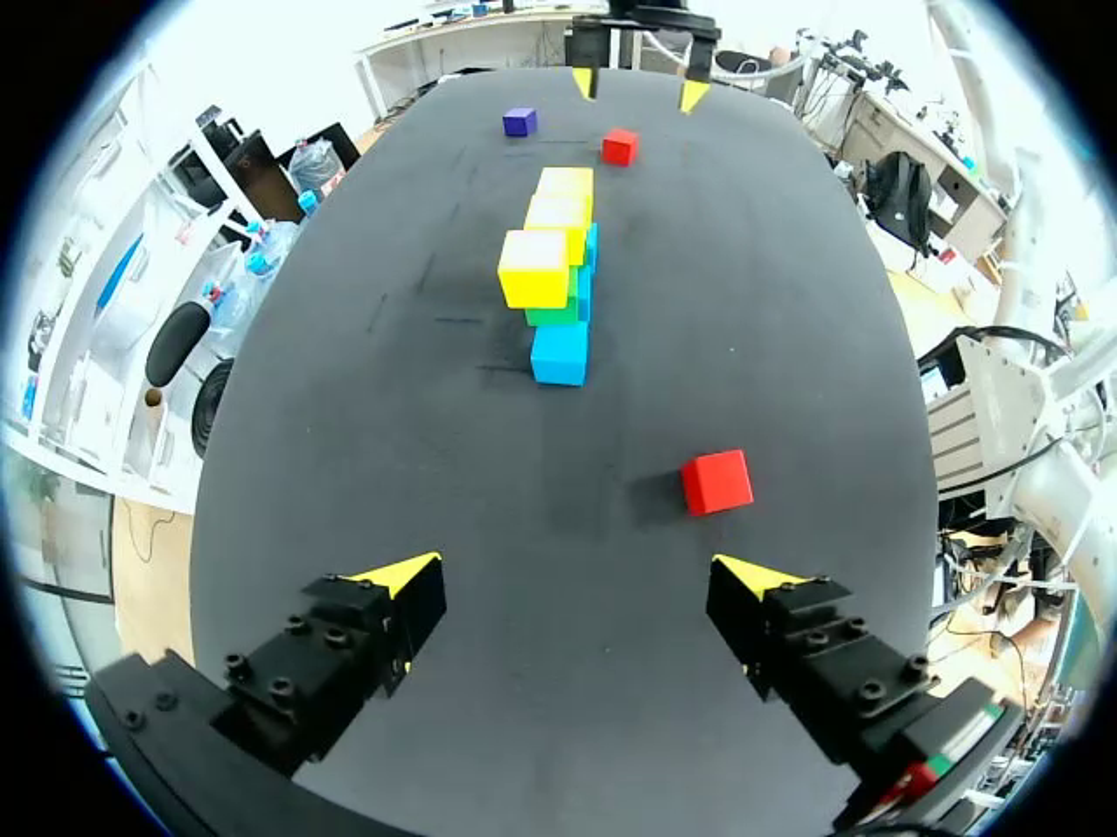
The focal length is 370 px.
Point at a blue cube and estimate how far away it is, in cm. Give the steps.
Position in the image: (561, 349)
Edges: (559, 326), (559, 384)
Size in pixels = 384 − 326 = 58 px
True size ≈ 3.5 cm
Depth = focal length × true size / size in pixels = 370 × 3.5 / 58 = 22.3 cm
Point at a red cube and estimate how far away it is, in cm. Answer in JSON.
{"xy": [716, 480], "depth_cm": 18.6}
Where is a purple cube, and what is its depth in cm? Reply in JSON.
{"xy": [520, 121], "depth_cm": 31.5}
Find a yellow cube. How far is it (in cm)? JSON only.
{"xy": [533, 269], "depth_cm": 15.7}
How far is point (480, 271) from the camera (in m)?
0.266
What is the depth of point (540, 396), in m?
0.233
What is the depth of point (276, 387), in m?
0.240
